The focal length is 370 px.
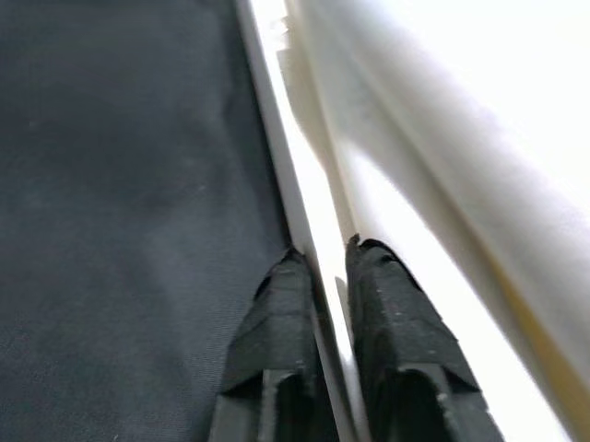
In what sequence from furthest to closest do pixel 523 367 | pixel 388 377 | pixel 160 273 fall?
pixel 160 273, pixel 523 367, pixel 388 377

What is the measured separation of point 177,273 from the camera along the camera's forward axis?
0.413 feet

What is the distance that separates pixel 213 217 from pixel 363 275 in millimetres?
71

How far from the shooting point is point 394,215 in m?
0.103

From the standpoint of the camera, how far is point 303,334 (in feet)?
0.218

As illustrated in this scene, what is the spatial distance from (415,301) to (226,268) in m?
0.075

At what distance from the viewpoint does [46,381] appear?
109 millimetres

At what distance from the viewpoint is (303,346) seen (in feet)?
0.211

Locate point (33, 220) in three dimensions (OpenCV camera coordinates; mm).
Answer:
(-92, 1, 129)

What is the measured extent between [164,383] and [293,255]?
0.193 feet

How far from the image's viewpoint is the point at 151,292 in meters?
0.122

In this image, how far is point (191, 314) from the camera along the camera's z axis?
12.1 cm

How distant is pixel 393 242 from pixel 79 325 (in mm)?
99

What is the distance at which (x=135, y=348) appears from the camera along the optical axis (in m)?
0.115

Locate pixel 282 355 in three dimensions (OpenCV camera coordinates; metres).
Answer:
(-0.003, 0.023, 0.062)

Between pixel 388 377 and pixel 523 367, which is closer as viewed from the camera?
pixel 388 377

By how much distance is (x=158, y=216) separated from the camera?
0.133m

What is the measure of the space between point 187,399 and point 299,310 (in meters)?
0.063

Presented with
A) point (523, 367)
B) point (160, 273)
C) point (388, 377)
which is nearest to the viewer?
point (388, 377)

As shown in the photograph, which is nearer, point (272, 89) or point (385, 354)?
point (385, 354)

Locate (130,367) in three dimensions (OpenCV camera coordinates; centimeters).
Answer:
(-5.1, 4.5, 11.3)

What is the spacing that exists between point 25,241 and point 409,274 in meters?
0.124

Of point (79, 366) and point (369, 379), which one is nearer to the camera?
point (369, 379)
